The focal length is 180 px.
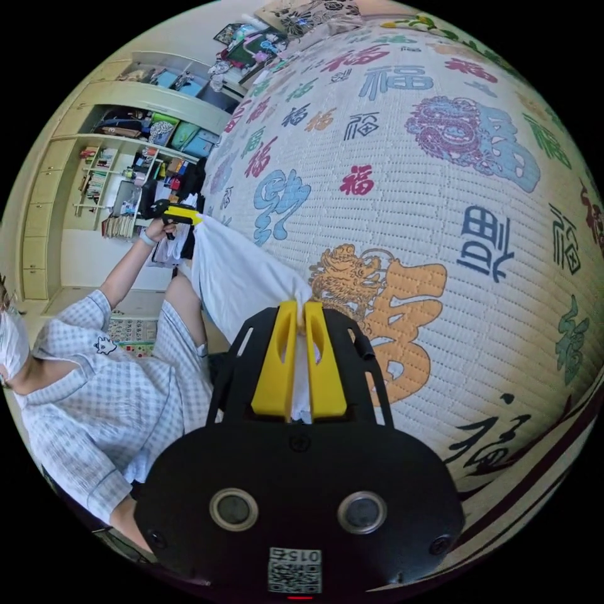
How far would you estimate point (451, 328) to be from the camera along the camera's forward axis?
0.118 m

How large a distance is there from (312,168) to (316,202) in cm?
6.2

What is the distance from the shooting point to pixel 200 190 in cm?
55.8

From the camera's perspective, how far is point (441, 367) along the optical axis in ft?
0.396

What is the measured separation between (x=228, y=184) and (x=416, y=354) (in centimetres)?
52.5

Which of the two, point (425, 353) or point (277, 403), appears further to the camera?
point (425, 353)

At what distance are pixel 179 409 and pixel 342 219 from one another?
473 mm

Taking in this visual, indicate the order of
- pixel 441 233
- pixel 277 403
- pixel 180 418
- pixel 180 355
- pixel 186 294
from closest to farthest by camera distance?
1. pixel 277 403
2. pixel 441 233
3. pixel 180 418
4. pixel 180 355
5. pixel 186 294

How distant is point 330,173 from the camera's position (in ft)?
0.610

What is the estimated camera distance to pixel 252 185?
29.3 centimetres

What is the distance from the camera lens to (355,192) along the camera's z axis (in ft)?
0.553

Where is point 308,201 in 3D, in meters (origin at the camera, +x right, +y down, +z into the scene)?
(0.007, -0.138, 0.209)

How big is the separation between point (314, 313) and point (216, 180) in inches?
23.88

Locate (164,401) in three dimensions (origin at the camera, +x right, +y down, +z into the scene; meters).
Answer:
(-0.309, 0.209, 0.284)

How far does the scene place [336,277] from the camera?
0.618 ft

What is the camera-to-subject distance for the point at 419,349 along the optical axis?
134 millimetres

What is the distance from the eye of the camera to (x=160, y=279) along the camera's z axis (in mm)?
2213

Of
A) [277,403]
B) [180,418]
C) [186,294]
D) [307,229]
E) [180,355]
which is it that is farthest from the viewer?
[186,294]

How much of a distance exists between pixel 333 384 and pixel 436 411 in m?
0.139

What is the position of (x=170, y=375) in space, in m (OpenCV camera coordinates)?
(-0.324, 0.169, 0.339)

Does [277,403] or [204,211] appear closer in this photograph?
[277,403]

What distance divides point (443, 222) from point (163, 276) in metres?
3.191

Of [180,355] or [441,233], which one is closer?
[441,233]
